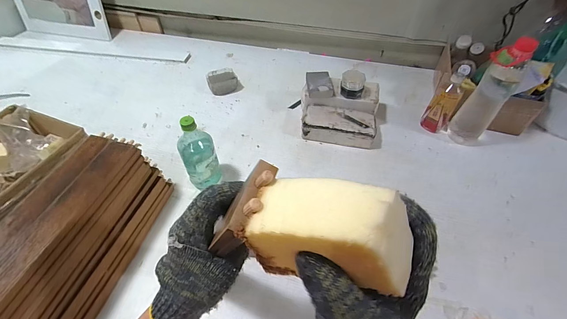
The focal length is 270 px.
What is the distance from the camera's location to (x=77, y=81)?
39.75 inches

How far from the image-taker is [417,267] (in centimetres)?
16.4

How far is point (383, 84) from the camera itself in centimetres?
101.9

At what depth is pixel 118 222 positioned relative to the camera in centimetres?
54.6

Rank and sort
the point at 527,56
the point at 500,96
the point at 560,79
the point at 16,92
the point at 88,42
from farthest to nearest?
1. the point at 88,42
2. the point at 16,92
3. the point at 560,79
4. the point at 500,96
5. the point at 527,56

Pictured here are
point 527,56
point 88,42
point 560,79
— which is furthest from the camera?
point 88,42

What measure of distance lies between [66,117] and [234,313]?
2.679ft

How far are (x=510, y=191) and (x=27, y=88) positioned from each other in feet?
5.198

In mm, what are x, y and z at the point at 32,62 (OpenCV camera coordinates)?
(-1004, -387, 1088)

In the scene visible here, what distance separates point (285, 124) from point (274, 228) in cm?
72.8

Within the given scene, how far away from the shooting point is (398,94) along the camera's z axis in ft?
3.232

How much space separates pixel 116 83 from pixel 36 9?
75.8 cm

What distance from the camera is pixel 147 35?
4.219 feet

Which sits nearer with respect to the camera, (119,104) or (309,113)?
(309,113)

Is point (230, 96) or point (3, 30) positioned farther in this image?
point (3, 30)

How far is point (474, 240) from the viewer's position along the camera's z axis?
612 millimetres

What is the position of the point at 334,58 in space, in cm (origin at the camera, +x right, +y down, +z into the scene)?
(22.0, -43.3, 116.5)

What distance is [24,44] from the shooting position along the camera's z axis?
3.970ft

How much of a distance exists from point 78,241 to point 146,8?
1145mm

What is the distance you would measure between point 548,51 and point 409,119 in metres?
0.413

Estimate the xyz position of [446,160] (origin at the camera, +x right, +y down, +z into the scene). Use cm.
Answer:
(46.5, 0.2, 77.9)

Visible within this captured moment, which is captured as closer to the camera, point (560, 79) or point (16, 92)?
point (560, 79)

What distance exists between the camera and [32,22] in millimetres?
1248
